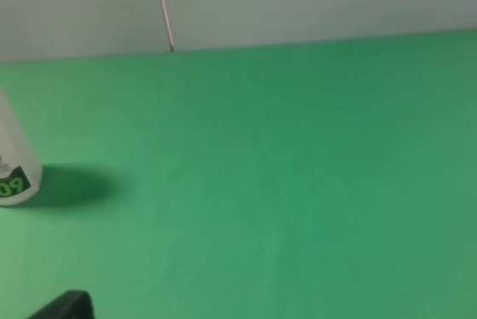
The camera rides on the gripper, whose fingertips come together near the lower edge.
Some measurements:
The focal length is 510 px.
**Question:** Lateral offset, tool tip to the green cloth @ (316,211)?
**Answer:** 1.5 inches to the right

**Question:** to reach the bottle do the jaws go right?
**Answer:** no

**Question:** Approach-axis distance from fingertips to the bottle, please.
**Answer:** 13.1 inches

